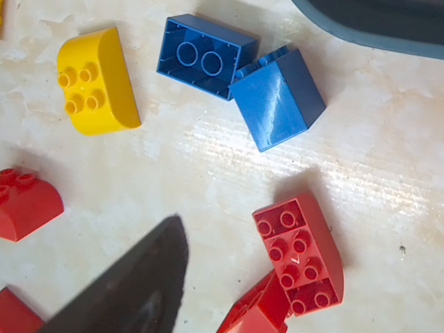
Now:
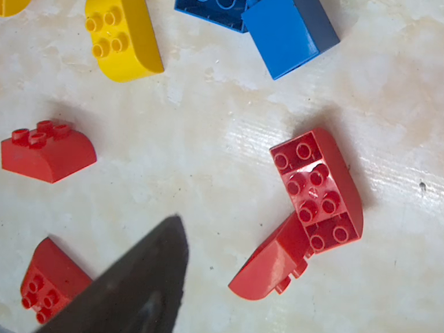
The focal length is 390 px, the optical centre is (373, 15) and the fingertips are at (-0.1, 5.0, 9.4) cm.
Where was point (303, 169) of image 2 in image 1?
[286, 234]
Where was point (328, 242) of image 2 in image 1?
[309, 306]
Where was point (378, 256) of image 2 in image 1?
[356, 315]
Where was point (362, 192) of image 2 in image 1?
[343, 254]
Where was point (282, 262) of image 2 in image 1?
[263, 326]
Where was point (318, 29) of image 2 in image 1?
[305, 101]
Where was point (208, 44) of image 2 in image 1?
[189, 101]
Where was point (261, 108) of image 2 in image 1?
[243, 168]
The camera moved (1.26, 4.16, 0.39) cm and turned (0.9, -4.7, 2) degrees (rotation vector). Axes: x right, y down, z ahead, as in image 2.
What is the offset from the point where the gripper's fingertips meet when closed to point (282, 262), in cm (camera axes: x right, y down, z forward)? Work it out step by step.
Same point in image 1: (263, 326)
Lens distortion: small
Corrected for the turn = (263, 326) rotated by (-0.9, 4.7, -2) degrees = (307, 333)
Disparity in y = 333 - 262 = 71 px
Pixels from centre = 333 - 15 = 318 px
Depth = (focal length * move down - pixels from centre * move ahead) / disparity = (390 * 4.16 - 318 * 0.39) / 71 = (1622.4 - 124.02) / 71 = 1498.38 / 71 = 21.1 cm
Right of the camera: about -4.9 cm
Down from the camera: about 12.5 cm
From the fingertips = (right, down, depth) - fingertips = (-4.9, 12.5, 21.1) - (-0.1, 5.0, 9.4) = (-4.8, 7.5, 11.7) cm
Would closing now pinch that exact spot? no
